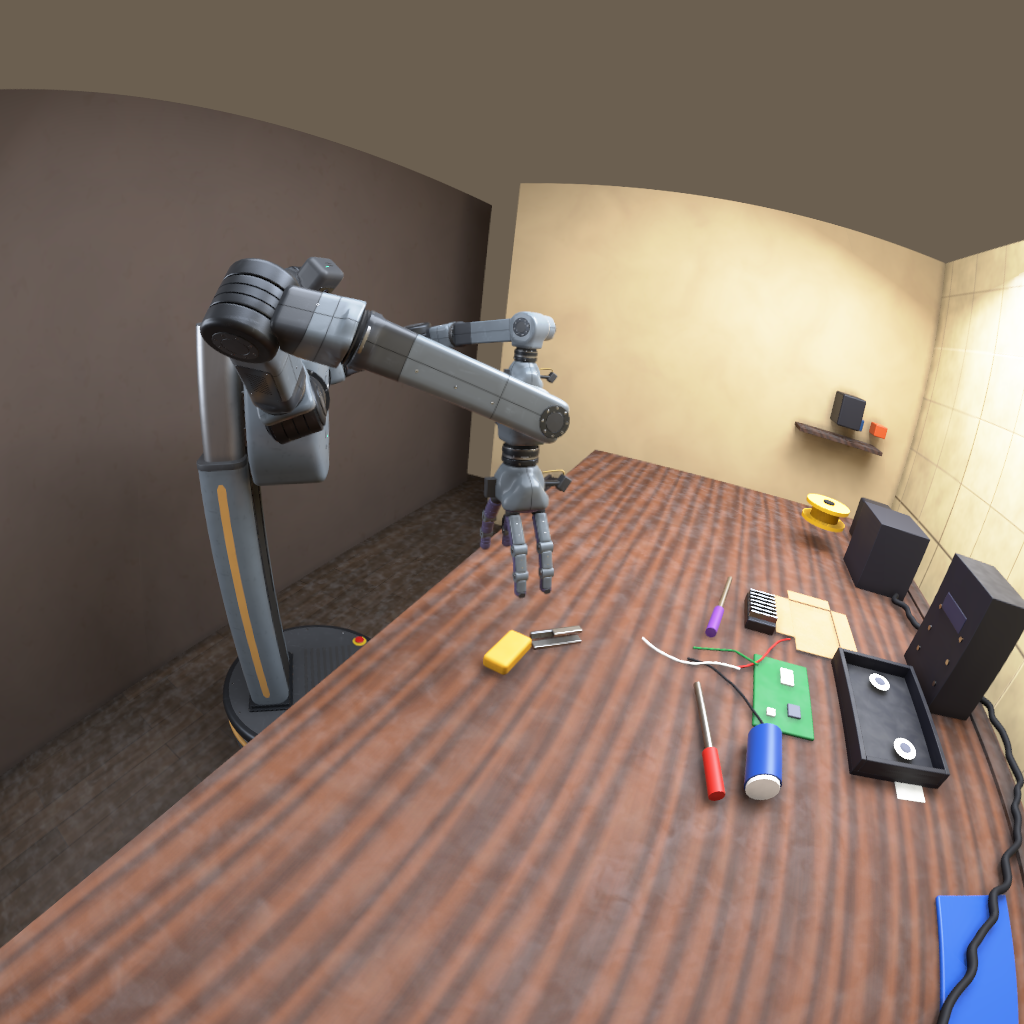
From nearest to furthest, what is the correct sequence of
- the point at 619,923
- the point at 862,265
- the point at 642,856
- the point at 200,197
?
the point at 619,923 → the point at 642,856 → the point at 200,197 → the point at 862,265

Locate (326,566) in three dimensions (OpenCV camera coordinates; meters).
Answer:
(-1.006, 0.296, 2.438)

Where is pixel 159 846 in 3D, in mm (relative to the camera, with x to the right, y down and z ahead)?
(-452, 429, 382)

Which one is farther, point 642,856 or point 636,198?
point 636,198

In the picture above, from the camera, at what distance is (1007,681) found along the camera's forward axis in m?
0.786

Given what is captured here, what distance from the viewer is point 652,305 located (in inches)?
89.18

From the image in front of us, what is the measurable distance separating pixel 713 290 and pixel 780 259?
0.406m

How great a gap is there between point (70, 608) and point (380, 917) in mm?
1576

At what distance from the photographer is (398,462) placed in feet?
9.410

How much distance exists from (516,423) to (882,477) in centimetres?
242.1

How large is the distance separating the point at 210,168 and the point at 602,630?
1.959 m

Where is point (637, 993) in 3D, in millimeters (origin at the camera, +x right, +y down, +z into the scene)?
(137, 526, 315)

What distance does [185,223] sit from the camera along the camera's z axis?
46.03 inches

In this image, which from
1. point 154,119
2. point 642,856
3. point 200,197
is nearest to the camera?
point 642,856

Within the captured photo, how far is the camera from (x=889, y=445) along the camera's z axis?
1944 mm

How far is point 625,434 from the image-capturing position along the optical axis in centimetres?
257.6

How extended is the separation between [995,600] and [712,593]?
69.8 centimetres

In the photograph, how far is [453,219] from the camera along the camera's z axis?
102.08 inches

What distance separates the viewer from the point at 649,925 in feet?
1.305

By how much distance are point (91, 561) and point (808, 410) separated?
3209mm

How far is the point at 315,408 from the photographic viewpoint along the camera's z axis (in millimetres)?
814

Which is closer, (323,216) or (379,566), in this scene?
(323,216)

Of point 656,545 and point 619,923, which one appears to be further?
point 656,545
